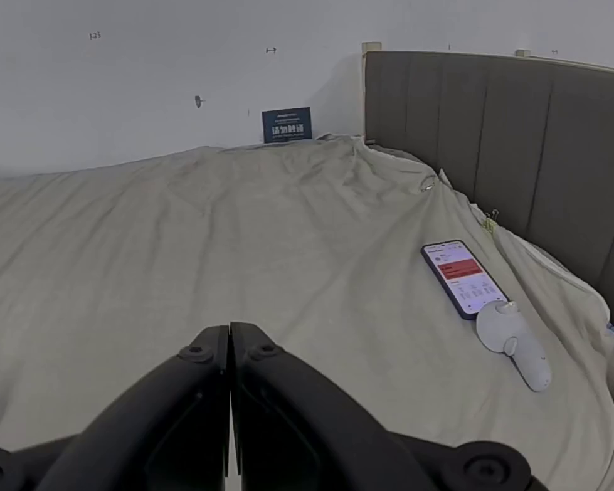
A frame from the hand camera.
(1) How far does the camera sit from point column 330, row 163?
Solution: 94.1cm.
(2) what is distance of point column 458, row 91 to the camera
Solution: 64.9cm.
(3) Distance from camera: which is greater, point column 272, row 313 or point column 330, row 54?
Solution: Point column 330, row 54.
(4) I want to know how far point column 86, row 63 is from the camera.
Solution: 93.2cm.
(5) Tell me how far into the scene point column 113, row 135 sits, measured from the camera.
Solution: 108.4cm.
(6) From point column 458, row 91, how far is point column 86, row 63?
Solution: 114.0cm.
